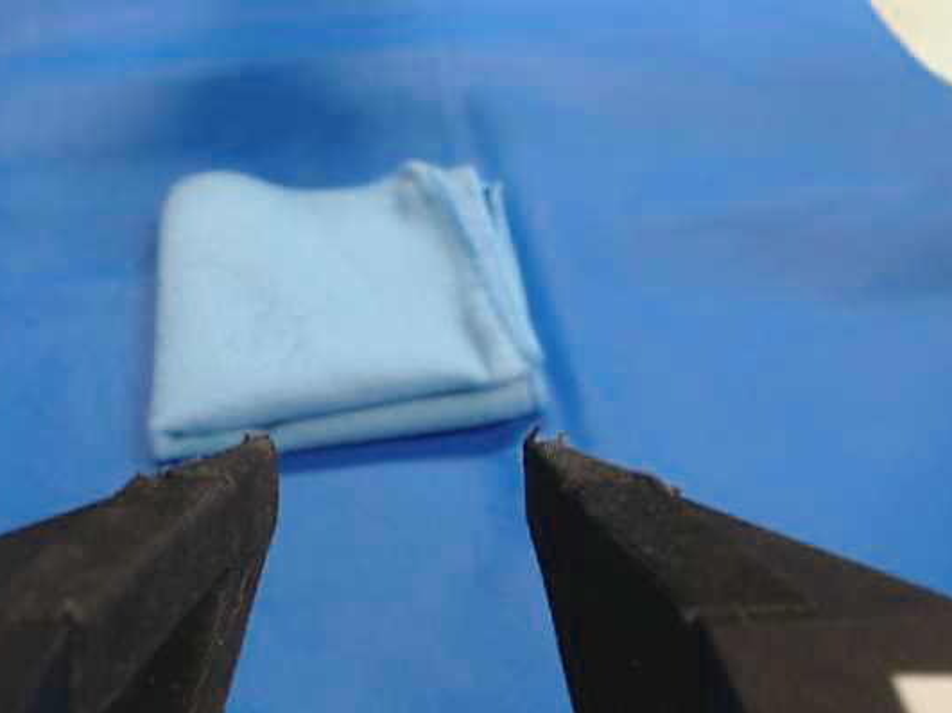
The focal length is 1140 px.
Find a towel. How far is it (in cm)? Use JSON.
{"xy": [330, 314], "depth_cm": 44.4}
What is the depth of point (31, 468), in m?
0.418
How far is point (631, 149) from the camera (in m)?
0.542
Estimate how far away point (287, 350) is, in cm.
43.2
